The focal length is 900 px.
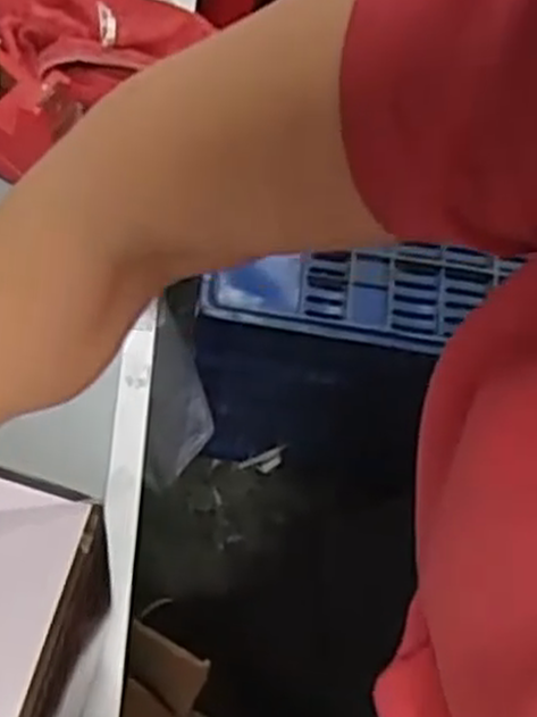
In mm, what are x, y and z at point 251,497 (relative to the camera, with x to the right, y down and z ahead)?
(-30, 200, 1312)

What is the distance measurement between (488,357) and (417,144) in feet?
0.26

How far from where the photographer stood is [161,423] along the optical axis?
1.01 meters

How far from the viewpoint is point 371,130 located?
0.798 ft

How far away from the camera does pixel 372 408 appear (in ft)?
4.08

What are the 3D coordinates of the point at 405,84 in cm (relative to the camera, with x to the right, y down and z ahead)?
(3.3, -6.8, 23.4)

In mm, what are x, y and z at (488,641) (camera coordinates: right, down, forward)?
(69, 91, 302)

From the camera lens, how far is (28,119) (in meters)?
0.69

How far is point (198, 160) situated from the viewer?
26.6 cm

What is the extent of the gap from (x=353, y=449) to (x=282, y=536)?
16.3 cm

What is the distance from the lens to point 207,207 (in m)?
0.28

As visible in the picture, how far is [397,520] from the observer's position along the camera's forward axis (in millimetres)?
1299

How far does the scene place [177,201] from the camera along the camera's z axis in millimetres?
278

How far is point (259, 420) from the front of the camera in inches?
50.11
